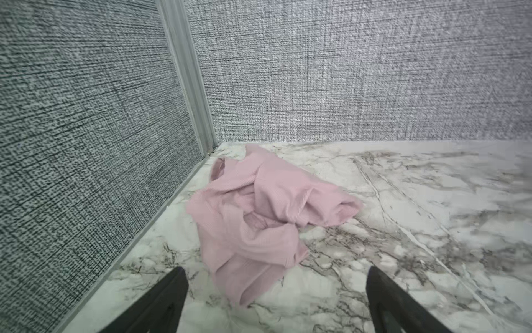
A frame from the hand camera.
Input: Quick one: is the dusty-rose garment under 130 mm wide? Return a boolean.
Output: False
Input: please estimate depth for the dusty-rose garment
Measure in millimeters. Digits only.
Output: 238
